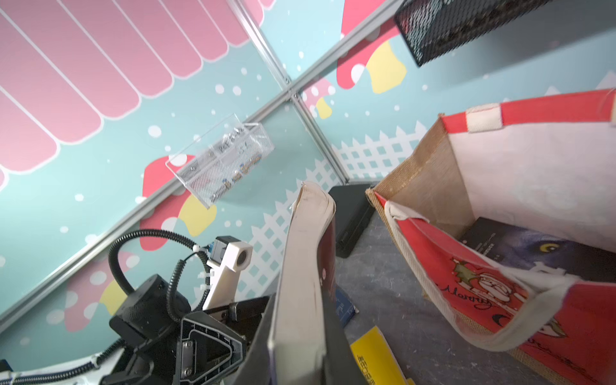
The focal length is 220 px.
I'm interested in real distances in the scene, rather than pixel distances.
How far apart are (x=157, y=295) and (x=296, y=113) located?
719mm

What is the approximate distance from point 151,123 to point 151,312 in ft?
1.705

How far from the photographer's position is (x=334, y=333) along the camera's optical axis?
0.073 metres

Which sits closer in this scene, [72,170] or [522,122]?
[522,122]

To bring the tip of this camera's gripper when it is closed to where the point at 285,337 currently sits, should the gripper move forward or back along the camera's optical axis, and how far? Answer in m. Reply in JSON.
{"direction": "back", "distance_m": 0.030}

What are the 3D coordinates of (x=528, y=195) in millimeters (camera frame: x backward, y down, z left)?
(-319, 13, -335)

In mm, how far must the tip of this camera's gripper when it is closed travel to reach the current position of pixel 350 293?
461

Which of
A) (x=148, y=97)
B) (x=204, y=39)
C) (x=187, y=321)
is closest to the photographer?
(x=187, y=321)

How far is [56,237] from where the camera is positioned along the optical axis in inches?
20.27

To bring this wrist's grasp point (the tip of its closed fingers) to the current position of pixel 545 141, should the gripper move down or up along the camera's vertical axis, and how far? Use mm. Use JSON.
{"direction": "up", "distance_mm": 103}

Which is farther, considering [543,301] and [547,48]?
[547,48]

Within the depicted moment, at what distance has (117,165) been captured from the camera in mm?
574

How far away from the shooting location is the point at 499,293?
0.809 feet

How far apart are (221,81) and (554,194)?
81.2 centimetres

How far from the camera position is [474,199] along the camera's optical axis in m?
0.396

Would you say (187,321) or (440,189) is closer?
(187,321)

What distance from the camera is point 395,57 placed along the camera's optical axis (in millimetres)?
523

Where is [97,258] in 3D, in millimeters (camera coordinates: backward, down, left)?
(-553, 172, 528)

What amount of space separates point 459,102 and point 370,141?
286mm

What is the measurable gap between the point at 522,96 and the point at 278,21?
25.97 inches

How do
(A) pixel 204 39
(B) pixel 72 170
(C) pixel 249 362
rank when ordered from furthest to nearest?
(A) pixel 204 39, (B) pixel 72 170, (C) pixel 249 362

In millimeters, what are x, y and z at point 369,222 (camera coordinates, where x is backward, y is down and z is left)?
(-644, 99, -198)

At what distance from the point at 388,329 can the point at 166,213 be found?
0.627m

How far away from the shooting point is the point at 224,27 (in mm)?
717

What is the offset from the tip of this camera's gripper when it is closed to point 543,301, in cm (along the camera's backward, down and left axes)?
(-4.8, 2.1, -15.9)

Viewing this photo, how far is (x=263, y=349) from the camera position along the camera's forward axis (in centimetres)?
6.7

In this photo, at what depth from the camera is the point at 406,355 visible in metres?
0.353
